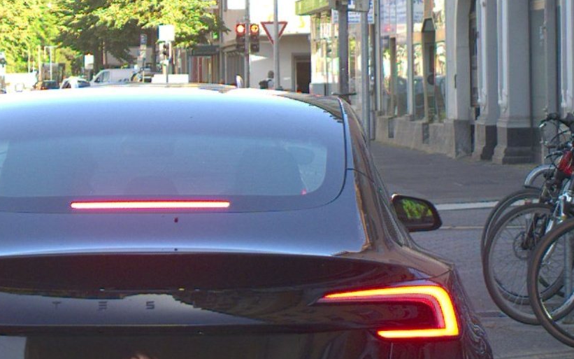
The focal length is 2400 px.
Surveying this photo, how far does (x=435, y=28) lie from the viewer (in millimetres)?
48914

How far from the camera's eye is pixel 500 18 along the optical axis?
1553 inches

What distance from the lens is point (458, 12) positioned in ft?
151

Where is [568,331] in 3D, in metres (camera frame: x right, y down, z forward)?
(1.45, 0.77, 12.50)

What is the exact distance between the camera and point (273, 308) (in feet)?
18.9

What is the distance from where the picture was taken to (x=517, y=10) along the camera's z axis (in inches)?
1545

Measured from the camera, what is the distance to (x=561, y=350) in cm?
1270

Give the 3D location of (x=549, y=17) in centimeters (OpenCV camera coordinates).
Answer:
(406, -250, 3747)

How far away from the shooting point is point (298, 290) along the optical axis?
5964 mm

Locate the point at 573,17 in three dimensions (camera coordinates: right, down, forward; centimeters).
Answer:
(419, -236, 3531)

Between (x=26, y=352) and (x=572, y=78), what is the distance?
30.1 meters

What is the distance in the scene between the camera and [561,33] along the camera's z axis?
37508mm

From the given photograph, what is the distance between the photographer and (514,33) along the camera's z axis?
39.3 meters
